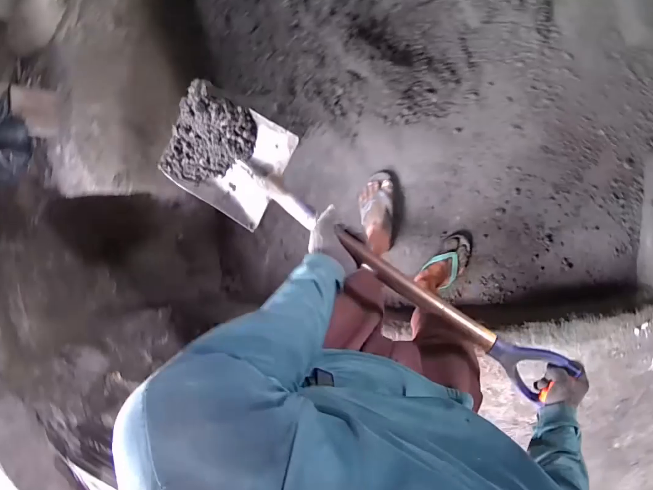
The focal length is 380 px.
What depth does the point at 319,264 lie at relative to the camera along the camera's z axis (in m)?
0.608

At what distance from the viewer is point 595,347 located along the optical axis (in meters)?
0.926

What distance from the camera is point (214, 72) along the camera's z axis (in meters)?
1.087

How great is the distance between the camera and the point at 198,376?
0.208m

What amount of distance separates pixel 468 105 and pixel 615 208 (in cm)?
62.0

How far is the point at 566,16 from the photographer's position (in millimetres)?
879

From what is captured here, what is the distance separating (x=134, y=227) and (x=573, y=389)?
56.84 inches

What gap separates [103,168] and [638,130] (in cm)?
163.1

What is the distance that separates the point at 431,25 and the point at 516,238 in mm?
746

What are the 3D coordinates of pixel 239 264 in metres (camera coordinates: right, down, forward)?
(-0.320, 0.077, 1.359)

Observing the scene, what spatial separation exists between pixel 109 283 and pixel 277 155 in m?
0.895

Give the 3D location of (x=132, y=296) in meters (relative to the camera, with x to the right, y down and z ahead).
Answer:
(-0.697, 0.197, 1.214)

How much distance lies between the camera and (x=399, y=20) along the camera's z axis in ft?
3.262

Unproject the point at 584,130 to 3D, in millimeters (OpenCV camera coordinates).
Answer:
(819, -360, 975)

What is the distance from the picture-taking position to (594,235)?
101.5cm

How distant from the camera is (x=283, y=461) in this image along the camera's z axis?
17.7cm

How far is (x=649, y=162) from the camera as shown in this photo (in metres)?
0.880
